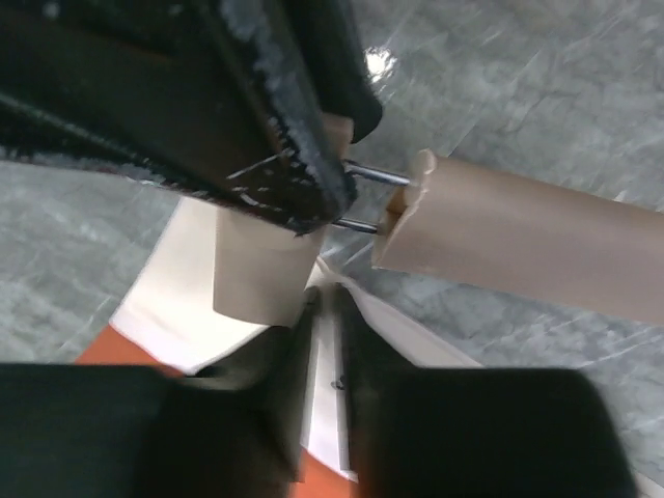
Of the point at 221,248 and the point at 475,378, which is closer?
the point at 475,378

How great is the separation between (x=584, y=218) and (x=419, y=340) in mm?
90

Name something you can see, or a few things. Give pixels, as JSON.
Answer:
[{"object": "metal clip", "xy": [378, 174]}]

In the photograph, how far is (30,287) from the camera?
0.165 metres

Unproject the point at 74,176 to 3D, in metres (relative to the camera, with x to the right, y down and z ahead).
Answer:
(-0.098, -0.026, 0.149)

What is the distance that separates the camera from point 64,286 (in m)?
0.163

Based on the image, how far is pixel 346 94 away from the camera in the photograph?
0.060 m

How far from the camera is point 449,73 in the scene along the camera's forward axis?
4.98 inches

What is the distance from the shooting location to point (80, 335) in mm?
169

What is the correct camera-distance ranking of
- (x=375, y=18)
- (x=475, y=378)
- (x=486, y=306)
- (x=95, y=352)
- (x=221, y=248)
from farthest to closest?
(x=95, y=352)
(x=486, y=306)
(x=375, y=18)
(x=221, y=248)
(x=475, y=378)

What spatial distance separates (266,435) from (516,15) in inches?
5.13

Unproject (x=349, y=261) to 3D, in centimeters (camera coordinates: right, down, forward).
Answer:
(0.3, 0.5, 14.8)

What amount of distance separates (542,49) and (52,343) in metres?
0.215

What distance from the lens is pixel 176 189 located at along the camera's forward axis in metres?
0.057

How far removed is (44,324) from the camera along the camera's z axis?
0.169 meters

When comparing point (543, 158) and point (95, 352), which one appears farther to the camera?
point (95, 352)

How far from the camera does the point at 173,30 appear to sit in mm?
35

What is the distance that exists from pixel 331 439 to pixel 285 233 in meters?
0.125
